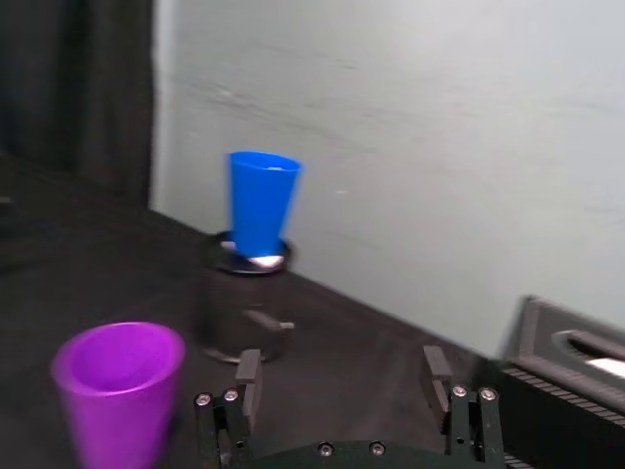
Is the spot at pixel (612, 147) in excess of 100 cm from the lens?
no

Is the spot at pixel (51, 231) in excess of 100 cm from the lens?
no

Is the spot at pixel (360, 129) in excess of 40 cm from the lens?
yes

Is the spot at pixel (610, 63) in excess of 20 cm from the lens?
yes

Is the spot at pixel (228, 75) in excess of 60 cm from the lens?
yes

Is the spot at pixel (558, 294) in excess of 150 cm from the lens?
no

